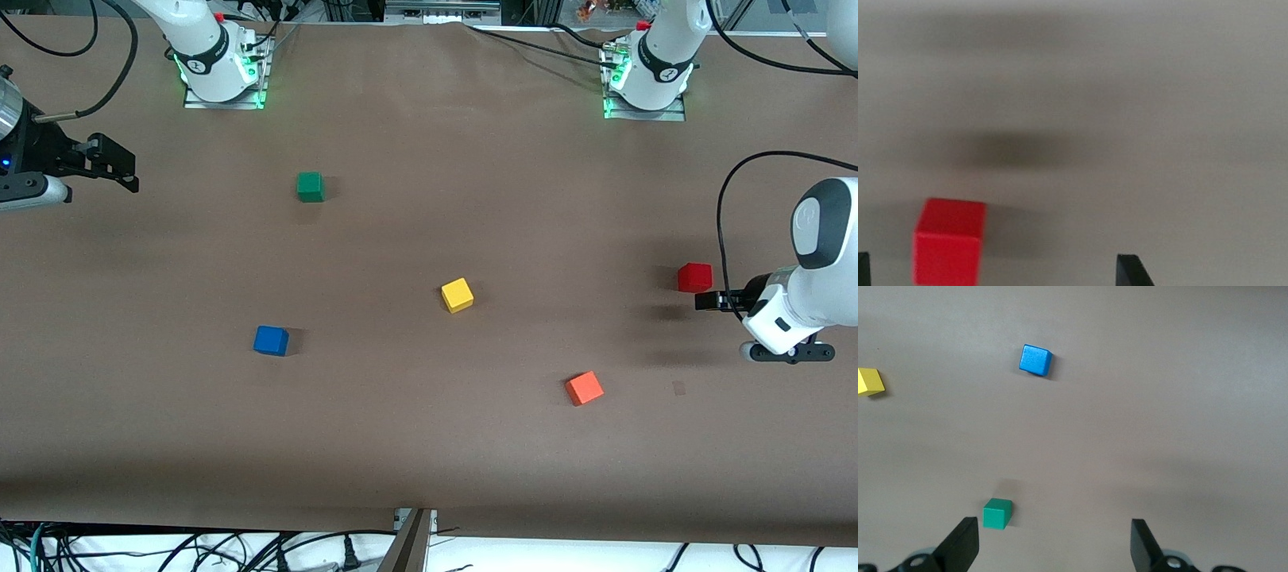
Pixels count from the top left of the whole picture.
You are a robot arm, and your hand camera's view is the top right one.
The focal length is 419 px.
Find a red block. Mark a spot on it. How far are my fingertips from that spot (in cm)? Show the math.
Where the fingertips would meet: pixel (994, 263), depth ≈ 16.4 cm
Red block: pixel (949, 244), depth ≈ 30.9 cm
Ahead = object depth - fingertip depth = 30.9 - 16.4 = 14.5 cm
Right of the fingertips ≈ -4.3 cm
Down from the fingertips ≈ 4.1 cm
Total distance = sqrt(ahead^2 + right^2 + down^2) = sqrt(14.5^2 + (-4.3)^2 + 4.1^2) = 15.7 cm
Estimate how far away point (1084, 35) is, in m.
0.305
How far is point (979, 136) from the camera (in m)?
0.330
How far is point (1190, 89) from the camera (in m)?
0.320
